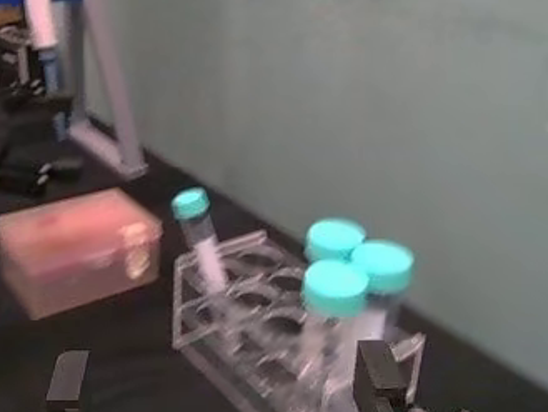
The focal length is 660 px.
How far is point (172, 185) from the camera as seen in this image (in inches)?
28.89

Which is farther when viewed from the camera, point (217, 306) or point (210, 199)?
point (210, 199)

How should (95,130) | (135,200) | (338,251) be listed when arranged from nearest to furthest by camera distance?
(338,251) → (135,200) → (95,130)

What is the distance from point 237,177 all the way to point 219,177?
0.206 feet

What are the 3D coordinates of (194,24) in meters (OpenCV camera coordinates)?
(-0.160, -0.364, 1.282)

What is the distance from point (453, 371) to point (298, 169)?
70.6 cm

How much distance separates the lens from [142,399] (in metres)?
0.439

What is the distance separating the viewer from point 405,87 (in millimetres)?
950

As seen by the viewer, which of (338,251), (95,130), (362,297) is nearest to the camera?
(362,297)

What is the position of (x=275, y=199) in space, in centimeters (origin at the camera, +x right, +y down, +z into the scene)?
(0.1, -1.4, 124.7)

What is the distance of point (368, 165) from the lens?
1.046 metres

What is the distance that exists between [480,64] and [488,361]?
464mm

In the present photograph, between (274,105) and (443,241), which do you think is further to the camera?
(274,105)

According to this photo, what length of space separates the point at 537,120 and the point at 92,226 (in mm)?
560

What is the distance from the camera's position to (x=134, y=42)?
1.479m

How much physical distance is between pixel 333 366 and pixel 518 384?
178mm

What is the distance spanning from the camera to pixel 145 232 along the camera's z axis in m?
0.540

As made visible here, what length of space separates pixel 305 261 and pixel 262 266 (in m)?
0.107

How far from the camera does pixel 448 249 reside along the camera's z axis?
979 mm

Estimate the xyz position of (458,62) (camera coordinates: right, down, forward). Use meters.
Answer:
(0.240, -0.189, 0.875)

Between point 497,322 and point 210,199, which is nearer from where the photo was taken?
point 210,199

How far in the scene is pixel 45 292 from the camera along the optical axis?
1.624ft

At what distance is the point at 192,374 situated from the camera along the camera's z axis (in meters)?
0.466
